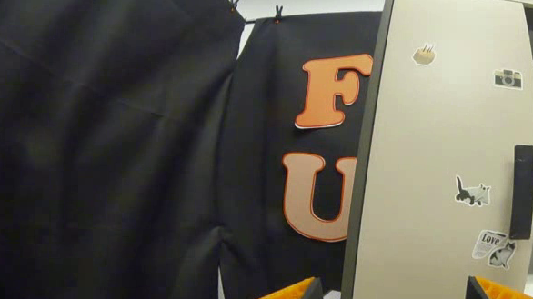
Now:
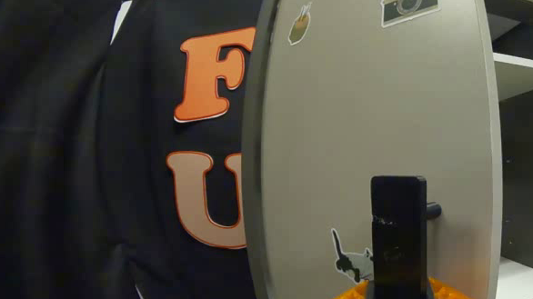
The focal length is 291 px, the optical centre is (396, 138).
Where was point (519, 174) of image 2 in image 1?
out of view
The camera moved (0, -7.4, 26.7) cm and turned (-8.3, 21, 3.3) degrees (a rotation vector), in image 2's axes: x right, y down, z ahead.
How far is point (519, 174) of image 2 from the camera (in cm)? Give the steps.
Same point in image 1: out of view, so can't triangulate
Depth ≈ 62.3 cm
